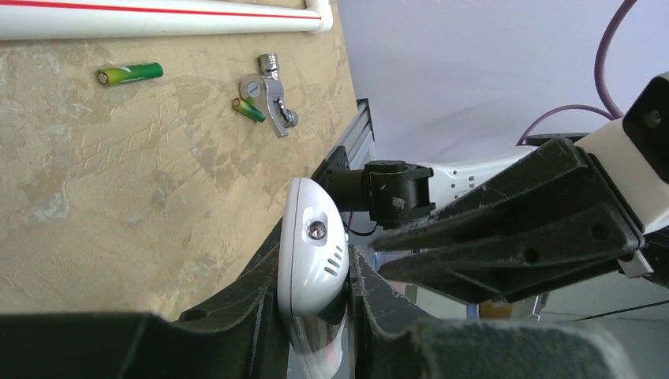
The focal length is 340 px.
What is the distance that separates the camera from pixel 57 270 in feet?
0.588

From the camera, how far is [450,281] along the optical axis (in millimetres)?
206

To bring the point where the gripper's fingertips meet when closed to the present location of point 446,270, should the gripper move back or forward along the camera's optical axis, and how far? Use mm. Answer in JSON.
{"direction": "forward", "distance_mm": 39}

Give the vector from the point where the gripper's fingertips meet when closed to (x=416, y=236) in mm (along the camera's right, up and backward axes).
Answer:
(53, -1, -49)

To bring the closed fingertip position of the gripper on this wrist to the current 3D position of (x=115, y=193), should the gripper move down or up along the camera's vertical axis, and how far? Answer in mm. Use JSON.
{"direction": "up", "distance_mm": 23}

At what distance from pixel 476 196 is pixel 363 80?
0.570 meters

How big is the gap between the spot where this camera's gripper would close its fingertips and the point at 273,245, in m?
0.241

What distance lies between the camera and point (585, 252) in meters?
0.161

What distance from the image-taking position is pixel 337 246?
10.0cm

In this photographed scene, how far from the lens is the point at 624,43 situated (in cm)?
56.6

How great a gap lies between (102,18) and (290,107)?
251mm

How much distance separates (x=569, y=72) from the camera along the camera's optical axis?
0.595m

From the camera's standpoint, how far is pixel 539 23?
57.1 cm

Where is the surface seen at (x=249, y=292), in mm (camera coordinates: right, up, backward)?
(-24, -26, -88)

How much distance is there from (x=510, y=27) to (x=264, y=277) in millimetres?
660

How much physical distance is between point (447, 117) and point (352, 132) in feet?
0.692

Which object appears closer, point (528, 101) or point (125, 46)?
point (125, 46)

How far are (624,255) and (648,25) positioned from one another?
606 millimetres

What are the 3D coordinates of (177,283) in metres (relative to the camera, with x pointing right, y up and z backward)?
(-0.122, -0.068, -0.253)

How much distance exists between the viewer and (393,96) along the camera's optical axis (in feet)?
2.334

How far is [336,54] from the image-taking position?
0.582m

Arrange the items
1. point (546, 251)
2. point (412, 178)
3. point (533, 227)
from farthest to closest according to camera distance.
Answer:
point (412, 178) > point (533, 227) > point (546, 251)

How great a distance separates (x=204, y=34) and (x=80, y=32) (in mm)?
121

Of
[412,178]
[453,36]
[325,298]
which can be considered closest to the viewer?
[325,298]

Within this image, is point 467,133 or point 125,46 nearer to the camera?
point 125,46

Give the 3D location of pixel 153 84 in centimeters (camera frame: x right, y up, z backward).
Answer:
(-13.2, 7.6, -23.9)

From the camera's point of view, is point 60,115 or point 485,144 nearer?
point 60,115
